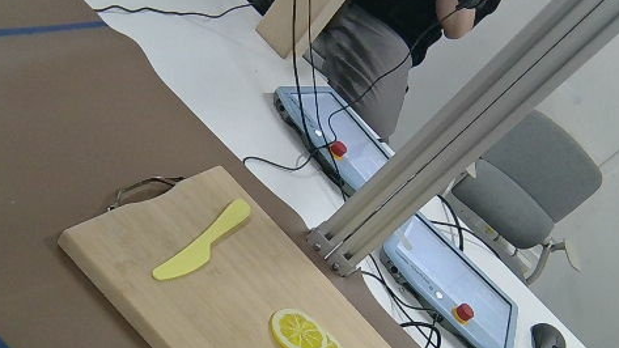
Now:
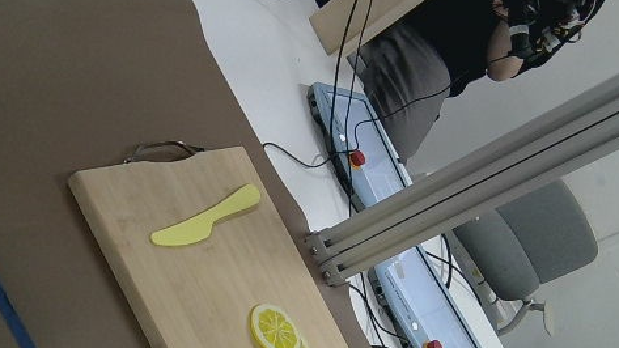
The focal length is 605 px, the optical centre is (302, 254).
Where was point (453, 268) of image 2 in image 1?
[462, 230]
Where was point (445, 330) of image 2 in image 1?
[471, 291]
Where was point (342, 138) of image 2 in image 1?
[318, 133]
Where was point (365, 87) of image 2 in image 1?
[328, 79]
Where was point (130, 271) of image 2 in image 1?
[140, 311]
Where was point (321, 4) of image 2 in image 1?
[263, 12]
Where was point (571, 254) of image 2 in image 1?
[576, 186]
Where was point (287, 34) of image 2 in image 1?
[238, 49]
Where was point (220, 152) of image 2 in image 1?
[200, 176]
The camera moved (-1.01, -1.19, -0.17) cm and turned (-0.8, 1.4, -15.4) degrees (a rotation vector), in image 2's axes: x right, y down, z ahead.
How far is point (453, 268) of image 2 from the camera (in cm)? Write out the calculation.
Match in image 1: (462, 230)
Lens distortion: small
Without the rotation = (462, 230) rotated by (0.8, -1.4, 15.4) degrees = (448, 263)
Shift in x = 448 - 453 = -5 px, too small to triangulate
Estimated depth ≈ 132.2 cm
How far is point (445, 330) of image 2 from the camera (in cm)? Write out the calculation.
Match in image 1: (471, 291)
Lens distortion: small
Without the rotation = (471, 291) rotated by (0.8, -1.4, 15.4) degrees = (441, 324)
Shift in y = 324 - 330 = -6 px, too small to triangulate
Estimated depth ≈ 112.2 cm
